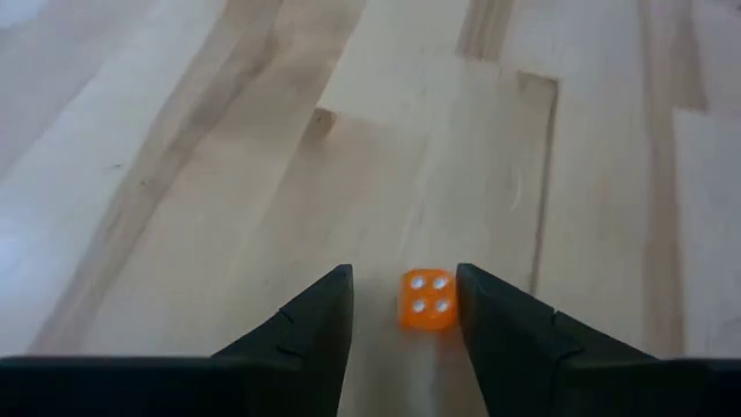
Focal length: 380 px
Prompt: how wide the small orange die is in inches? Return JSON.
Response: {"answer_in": 0.6}

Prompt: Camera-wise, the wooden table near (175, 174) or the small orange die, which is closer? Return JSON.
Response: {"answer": "small orange die"}

